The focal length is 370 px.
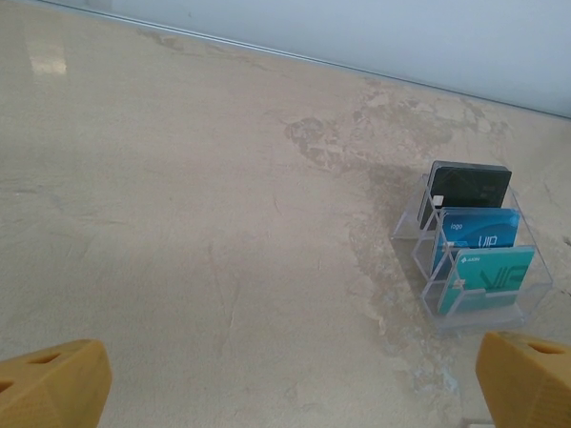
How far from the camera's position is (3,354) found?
0.199 metres

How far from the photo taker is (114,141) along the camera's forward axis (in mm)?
312

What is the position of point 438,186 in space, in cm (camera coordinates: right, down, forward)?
(12.6, -2.3, 30.5)

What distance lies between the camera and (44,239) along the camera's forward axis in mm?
243

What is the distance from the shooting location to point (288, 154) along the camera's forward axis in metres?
0.370

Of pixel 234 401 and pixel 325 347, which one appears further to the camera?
pixel 325 347

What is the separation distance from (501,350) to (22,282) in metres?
0.252

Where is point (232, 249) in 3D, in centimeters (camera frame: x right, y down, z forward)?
(-4.1, 2.7, 28.4)

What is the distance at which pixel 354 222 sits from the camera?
34.1 centimetres

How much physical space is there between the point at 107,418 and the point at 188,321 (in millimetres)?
68

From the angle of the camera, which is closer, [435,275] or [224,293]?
[224,293]

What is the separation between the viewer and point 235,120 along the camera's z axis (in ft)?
1.237

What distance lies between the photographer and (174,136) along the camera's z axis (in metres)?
0.337

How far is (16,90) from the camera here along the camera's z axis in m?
0.313

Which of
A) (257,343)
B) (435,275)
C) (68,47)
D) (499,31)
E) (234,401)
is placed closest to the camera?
(234,401)

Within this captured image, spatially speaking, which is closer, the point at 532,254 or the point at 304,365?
the point at 304,365

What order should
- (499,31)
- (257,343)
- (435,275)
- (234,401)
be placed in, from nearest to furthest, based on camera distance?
(234,401) < (257,343) < (435,275) < (499,31)

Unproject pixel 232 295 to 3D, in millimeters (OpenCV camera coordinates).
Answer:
(-37, 58, 261)

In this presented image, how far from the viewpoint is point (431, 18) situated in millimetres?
568

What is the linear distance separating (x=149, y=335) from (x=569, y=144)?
2.261 feet

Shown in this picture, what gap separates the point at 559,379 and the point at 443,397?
231mm

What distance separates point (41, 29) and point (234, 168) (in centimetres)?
24.9
